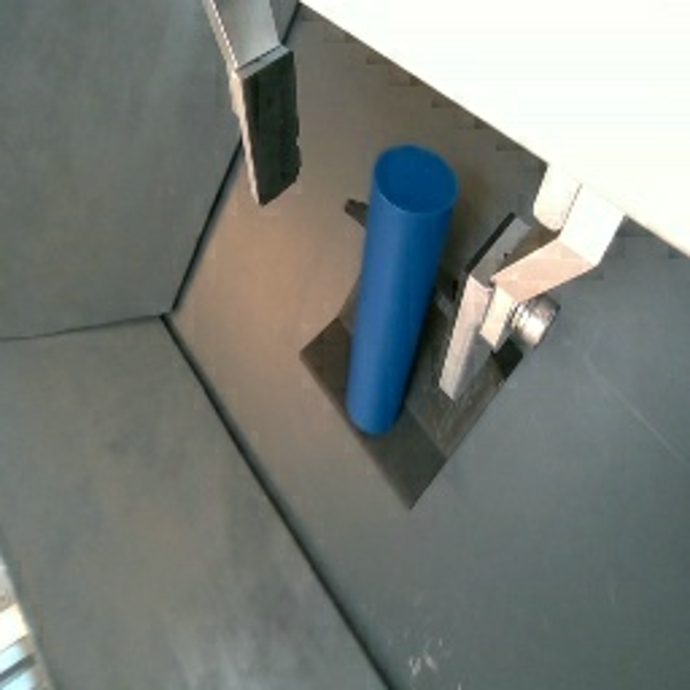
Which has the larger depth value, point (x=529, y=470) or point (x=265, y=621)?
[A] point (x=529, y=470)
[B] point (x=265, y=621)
[B]
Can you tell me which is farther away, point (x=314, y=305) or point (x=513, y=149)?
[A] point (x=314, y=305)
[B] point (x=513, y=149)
[A]
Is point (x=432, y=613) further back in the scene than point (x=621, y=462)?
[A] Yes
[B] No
[A]
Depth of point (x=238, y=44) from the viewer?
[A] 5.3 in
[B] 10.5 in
[A]
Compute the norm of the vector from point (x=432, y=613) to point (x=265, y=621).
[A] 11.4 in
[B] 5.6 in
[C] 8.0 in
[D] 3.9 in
[B]
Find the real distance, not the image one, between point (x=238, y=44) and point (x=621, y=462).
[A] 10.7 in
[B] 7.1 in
[A]
